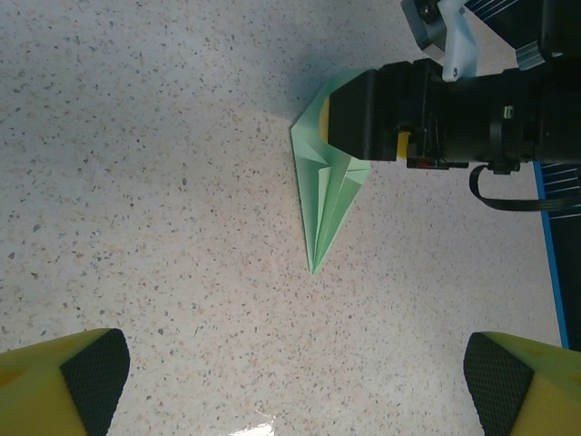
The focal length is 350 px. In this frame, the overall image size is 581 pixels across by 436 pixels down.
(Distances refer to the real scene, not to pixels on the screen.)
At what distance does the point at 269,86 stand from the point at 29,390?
11.91 inches

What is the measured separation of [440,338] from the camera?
0.419 metres

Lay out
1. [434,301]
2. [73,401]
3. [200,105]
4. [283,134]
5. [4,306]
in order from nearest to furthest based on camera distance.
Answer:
[73,401], [4,306], [200,105], [283,134], [434,301]

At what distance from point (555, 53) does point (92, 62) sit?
10.89 inches

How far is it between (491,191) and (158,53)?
529 mm

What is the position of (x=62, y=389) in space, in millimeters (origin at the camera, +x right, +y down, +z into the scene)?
(-44, 33, 68)

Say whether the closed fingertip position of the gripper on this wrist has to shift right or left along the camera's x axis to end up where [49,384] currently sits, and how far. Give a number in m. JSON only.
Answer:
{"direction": "left", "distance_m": 0.046}

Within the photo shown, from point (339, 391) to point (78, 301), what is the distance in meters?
0.225

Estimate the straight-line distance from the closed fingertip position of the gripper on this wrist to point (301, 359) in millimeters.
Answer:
219

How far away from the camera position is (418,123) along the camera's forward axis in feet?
0.711

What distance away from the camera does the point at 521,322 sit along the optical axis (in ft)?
1.822

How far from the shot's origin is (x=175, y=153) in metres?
0.259

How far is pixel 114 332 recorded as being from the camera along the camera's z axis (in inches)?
3.42

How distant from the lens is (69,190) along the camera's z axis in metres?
0.214

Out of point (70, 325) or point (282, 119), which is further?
point (282, 119)

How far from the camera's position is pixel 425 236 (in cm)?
43.2

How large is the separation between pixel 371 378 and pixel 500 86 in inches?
10.71

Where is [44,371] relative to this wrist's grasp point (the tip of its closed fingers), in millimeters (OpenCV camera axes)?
(-48, -5, -27)

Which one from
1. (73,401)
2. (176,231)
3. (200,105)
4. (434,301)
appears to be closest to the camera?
(73,401)

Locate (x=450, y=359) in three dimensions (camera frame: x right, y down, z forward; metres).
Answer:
(0.194, 0.171, 0.424)

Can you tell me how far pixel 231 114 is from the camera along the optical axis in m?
0.293

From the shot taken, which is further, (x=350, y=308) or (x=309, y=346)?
(x=350, y=308)

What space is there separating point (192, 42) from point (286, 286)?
21.3cm

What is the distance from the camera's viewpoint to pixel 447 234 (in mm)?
465

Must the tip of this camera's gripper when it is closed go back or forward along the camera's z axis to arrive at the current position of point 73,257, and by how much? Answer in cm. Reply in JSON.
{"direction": "forward", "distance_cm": 11.6}

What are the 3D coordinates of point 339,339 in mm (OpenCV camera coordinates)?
(45, 111, 323)

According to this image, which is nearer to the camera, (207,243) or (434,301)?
(207,243)
